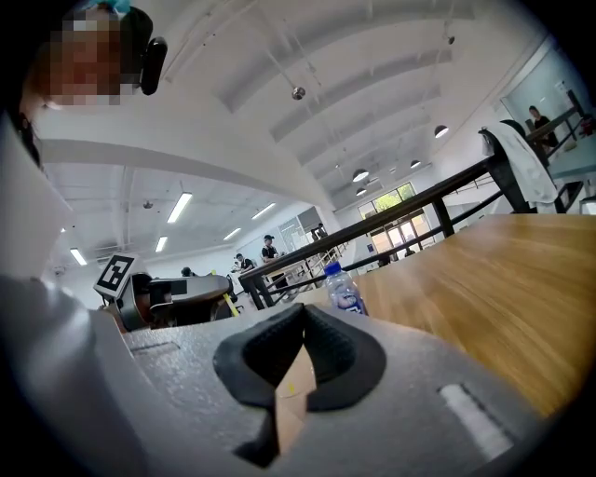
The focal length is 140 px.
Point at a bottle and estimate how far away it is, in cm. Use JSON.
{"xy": [342, 291], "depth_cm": 27.9}
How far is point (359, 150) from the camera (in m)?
4.71
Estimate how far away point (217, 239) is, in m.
6.33
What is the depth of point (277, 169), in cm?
276.5
